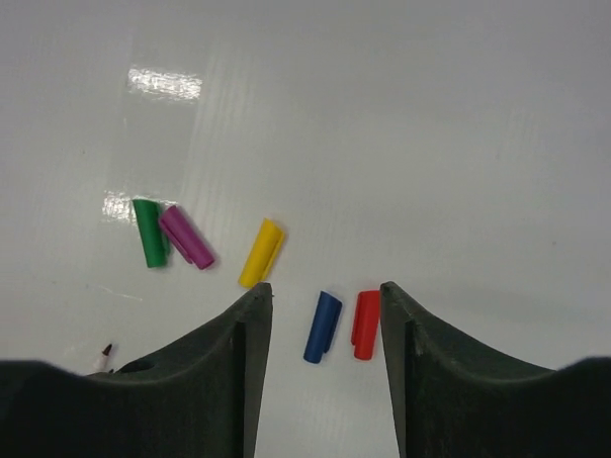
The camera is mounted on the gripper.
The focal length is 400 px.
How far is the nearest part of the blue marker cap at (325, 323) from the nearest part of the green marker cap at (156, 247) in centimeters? 9.4 cm.
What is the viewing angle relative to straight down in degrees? 7 deg.
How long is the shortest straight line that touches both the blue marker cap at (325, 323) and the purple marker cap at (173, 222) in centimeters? 6.6 cm.
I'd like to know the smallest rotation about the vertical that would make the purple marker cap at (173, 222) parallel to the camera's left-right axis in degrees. 53 deg.
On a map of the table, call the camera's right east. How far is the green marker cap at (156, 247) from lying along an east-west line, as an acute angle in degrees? 77 deg.
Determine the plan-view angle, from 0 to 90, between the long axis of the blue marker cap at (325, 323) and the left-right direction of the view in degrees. 75 deg.
